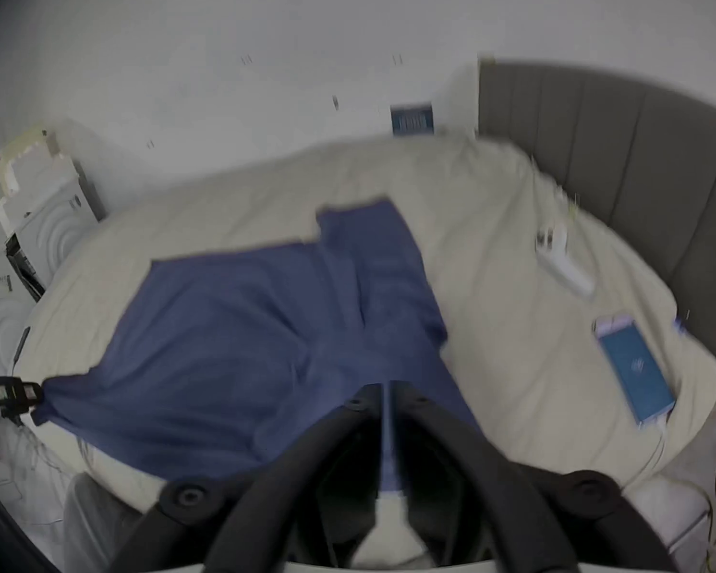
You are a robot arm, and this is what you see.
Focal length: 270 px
Prompt: Farther one, the spot at column 309, row 241 or the spot at column 218, row 434? Tell me briefly.
Response: The spot at column 309, row 241 is the more distant one.

Prompt: If I'm looking through this camera, how far away is the spot at column 432, row 120 in cm? Tell me briefly.
Response: Roughly 99.4 cm.

Prompt: Which lies at the greater depth: the spot at column 343, row 423 or the spot at column 406, row 216? Tell me briefly.
Response: The spot at column 406, row 216.

Prompt: Is the camera more than 20 cm away from the spot at column 600, row 271?
Response: yes

Prompt: i need the depth for the spot at column 234, row 245
Measure in cm. Tell me briefly.
Response: It's roughly 54.6 cm from the lens.

Prompt: Measure the straight-line distance from the spot at column 600, row 271 to the spot at column 343, row 423. Measure in cm. Tell me briefly.
Response: Approximately 43.7 cm.

